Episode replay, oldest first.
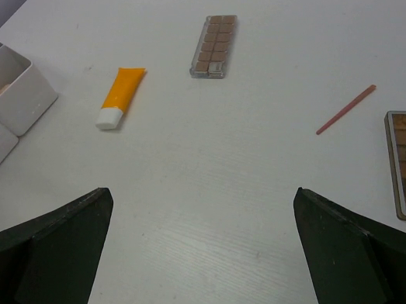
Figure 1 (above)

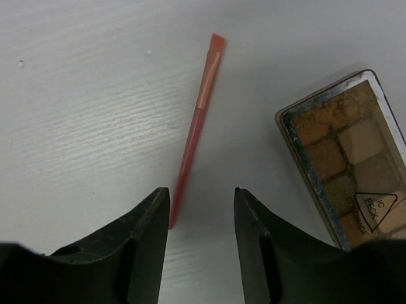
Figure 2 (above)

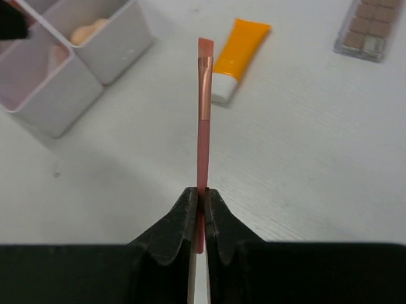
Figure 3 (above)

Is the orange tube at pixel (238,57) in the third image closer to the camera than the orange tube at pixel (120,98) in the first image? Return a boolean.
true
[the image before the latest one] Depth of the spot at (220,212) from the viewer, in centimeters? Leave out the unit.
16.5
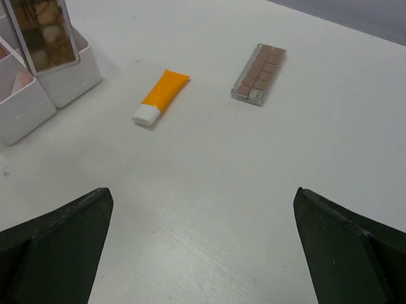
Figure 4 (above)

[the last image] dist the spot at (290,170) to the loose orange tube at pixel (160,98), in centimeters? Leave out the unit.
21.5
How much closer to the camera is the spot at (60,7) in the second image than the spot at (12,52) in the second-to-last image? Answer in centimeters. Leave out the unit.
16.6
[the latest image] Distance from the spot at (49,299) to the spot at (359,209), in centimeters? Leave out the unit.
36.4
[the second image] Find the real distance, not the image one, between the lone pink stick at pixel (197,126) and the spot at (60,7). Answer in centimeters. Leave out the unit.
9.1
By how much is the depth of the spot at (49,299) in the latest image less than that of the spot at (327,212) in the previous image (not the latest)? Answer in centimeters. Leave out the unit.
18.6
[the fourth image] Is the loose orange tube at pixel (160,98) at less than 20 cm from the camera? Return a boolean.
false
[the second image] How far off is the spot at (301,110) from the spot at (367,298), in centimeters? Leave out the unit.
12.5
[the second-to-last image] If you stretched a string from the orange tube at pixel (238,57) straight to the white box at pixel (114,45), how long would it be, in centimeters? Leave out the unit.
14.4
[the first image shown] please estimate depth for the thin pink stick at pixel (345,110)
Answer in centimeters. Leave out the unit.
37.5
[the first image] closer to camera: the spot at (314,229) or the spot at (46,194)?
spot at (314,229)
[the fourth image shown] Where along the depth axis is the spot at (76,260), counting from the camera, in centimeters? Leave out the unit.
10.9
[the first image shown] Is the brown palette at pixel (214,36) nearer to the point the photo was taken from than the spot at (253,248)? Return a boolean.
false
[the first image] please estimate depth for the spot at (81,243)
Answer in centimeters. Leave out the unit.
11.3
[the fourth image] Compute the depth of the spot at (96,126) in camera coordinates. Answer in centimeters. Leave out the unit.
46.0
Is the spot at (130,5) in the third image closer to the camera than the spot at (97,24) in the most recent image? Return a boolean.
true
